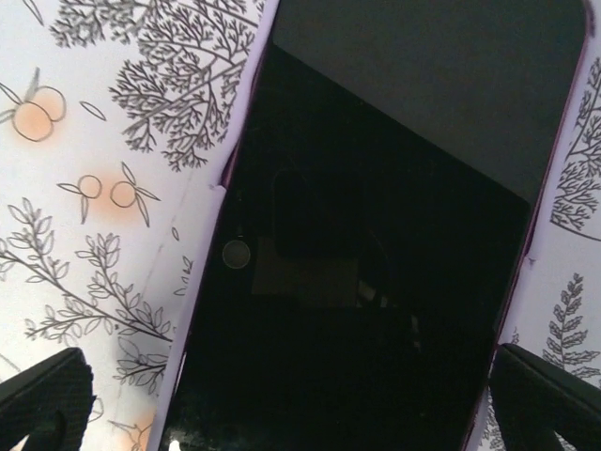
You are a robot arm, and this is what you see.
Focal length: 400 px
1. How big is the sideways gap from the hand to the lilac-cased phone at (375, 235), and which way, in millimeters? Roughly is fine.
Right: 18 millimeters
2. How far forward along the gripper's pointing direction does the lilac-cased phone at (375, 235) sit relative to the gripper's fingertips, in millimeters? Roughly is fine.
13 millimeters
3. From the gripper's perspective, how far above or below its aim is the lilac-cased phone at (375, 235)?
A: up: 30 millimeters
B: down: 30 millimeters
A
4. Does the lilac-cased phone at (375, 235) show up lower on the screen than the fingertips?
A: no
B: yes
A
